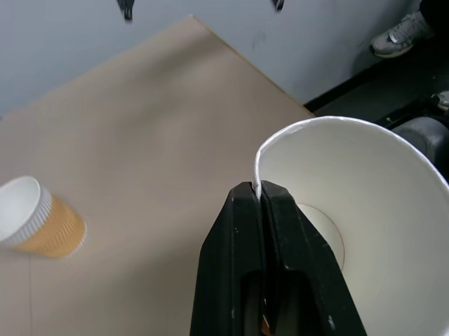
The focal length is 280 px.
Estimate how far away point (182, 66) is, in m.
0.448
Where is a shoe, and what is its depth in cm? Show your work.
Position in the image: (396, 41)
Edge pixels: (393, 27), (408, 50)
Apparent size = √((408 − 393)² + (50 − 27)²) = 27 px
Actual size ≈ 9.9 cm
Distance = focal length × actual size / apparent size = 280 × 9.9 / 27 = 102.7 cm
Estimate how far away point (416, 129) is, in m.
0.360
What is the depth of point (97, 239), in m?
0.319
